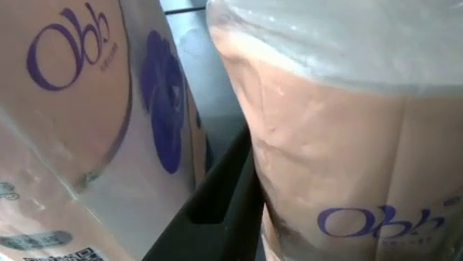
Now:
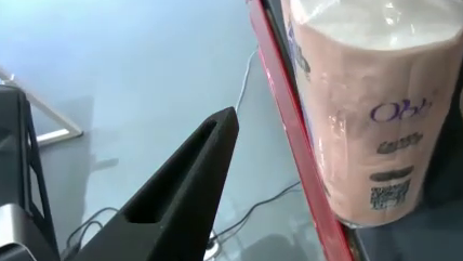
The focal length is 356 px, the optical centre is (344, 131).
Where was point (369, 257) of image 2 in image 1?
out of view
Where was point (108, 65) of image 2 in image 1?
hidden
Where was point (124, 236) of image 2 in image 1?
on the gripper
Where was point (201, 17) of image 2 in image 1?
hidden
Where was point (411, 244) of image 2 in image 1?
out of view
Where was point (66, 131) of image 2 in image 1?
out of view
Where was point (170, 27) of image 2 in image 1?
hidden
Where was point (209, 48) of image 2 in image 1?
hidden
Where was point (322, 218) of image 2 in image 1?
out of view
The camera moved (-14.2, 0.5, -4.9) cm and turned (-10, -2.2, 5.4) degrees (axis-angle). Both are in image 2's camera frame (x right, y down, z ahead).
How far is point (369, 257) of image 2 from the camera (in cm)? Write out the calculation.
In image 1: out of view, so can't triangulate
Estimated depth ≈ 26.6 cm
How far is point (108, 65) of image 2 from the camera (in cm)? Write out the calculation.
In image 1: hidden, so can't triangulate
Estimated depth ≈ 163.0 cm
